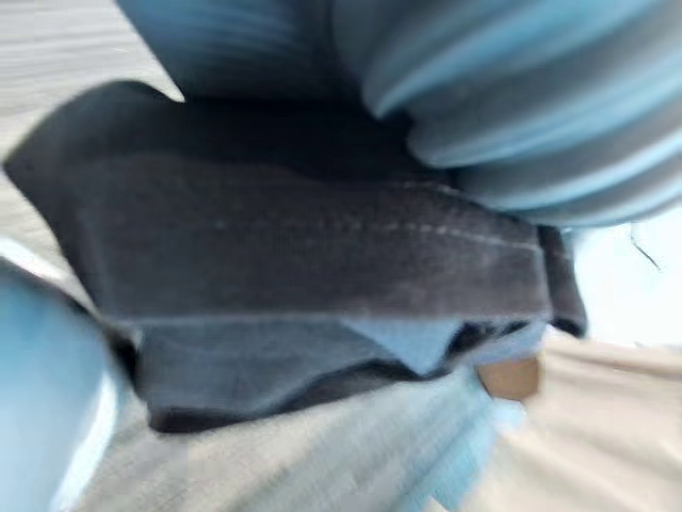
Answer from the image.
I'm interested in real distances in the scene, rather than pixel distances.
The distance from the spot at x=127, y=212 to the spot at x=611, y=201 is one hundred six millimetres.
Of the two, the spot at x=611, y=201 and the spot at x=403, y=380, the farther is the spot at x=403, y=380.
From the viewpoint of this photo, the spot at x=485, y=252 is seventy-seven millimetres away.
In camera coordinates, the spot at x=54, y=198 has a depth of seventy-one millimetres.
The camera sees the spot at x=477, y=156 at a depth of sixty-nine millimetres.
